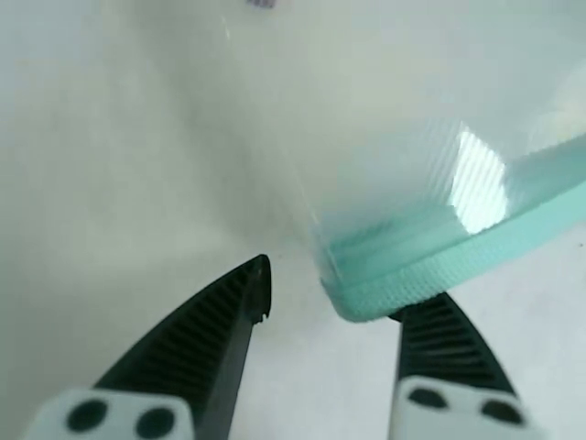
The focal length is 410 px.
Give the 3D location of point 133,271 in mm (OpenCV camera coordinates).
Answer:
(-62, 19, 151)

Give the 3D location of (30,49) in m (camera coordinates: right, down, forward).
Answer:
(-0.093, -0.058, 0.141)

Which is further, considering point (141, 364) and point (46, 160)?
point (46, 160)

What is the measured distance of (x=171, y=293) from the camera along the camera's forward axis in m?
0.152

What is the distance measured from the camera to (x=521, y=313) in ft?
0.505

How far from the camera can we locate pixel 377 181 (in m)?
0.154

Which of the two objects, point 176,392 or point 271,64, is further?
point 271,64

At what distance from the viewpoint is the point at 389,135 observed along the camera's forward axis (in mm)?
153

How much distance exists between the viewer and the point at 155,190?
0.147m

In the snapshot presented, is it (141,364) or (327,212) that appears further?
(327,212)

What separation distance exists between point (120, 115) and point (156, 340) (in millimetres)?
86

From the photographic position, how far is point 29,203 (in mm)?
146

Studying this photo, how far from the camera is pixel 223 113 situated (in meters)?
0.146

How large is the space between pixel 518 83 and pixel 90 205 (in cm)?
16.1

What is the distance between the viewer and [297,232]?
0.151 metres

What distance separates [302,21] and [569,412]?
0.178m

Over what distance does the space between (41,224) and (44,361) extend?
0.172 ft

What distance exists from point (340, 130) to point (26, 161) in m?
0.111

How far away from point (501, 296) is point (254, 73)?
12.1cm

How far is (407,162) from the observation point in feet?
0.507

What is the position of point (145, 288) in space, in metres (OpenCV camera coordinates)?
(-0.058, 0.025, 0.152)
